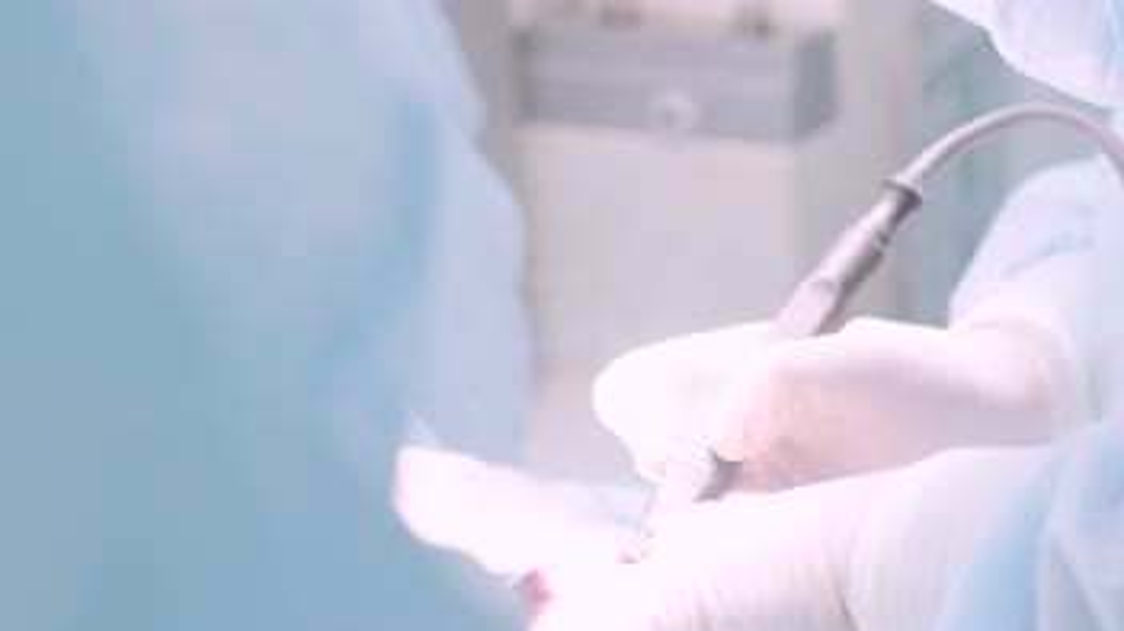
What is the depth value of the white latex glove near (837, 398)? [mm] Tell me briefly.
The camera sees the white latex glove near (837, 398) at a depth of 1020 mm.
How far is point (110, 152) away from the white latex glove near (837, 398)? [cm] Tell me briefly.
As the crow flies, point (110, 152) to the white latex glove near (837, 398) is 41.2 cm.
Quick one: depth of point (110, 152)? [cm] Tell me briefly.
Seen from the camera, point (110, 152) lies at a depth of 63.9 cm.
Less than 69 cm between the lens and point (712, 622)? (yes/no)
No
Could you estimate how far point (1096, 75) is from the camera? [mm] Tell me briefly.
The depth of point (1096, 75) is 1005 mm.
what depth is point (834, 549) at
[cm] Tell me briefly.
Point (834, 549) appears at a camera distance of 86.6 cm.
